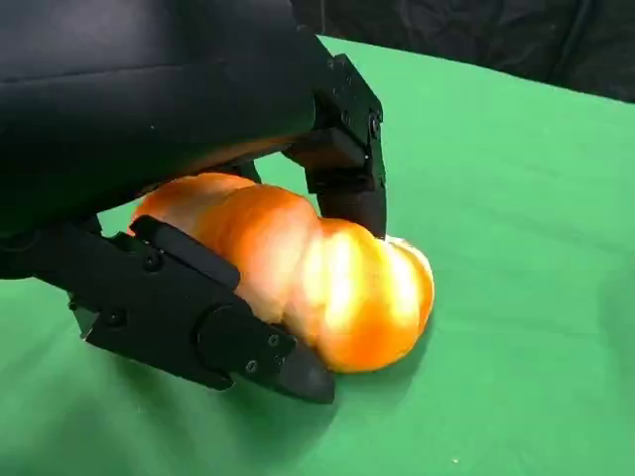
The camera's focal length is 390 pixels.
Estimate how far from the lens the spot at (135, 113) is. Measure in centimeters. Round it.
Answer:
6 centimeters, roughly.
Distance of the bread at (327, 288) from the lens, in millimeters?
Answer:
Looks like 118 millimeters.
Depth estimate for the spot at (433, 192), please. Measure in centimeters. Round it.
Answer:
About 24 centimeters.
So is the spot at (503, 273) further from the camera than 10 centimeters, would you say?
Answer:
Yep.
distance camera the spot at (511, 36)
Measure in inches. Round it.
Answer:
Looks like 31 inches.
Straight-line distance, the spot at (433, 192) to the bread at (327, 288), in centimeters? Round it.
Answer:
Straight line: 15 centimeters.
